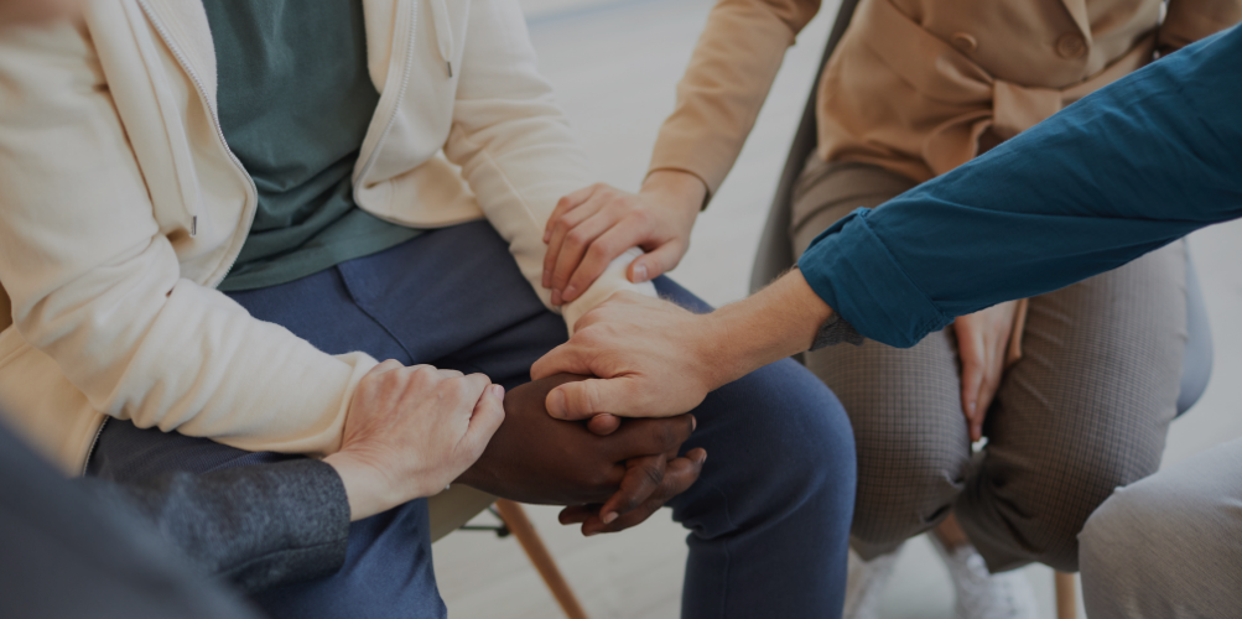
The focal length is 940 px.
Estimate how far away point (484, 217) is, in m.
0.850
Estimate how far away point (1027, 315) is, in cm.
88.9
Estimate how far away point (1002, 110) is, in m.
0.865
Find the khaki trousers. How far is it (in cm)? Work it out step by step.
Pixel: (1032, 416)
Endpoints: (809, 368), (1167, 431)
Size in the image = sqrt((1167 - 809)^2 + (431 - 368)^2) = 364 px
Real size ≈ 32.0 cm
Depth = focal length * real size / size in the image = 940 * 32.0 / 364 = 82.6 cm
